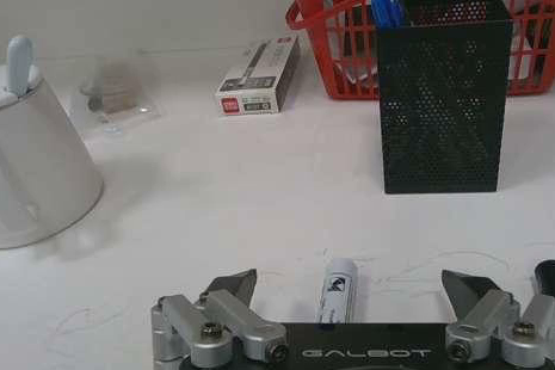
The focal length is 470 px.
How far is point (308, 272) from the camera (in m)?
0.252
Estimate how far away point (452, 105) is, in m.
0.259
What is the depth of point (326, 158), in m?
0.342
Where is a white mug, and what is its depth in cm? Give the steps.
Position in the image: (26, 178)
Edges: (26, 68), (26, 244)
Apparent size = 244 - 68 = 176 px
Actual size ≈ 11.0 cm
Distance = focal length × actual size / apparent size = 470 × 11.0 / 176 = 29.4 cm
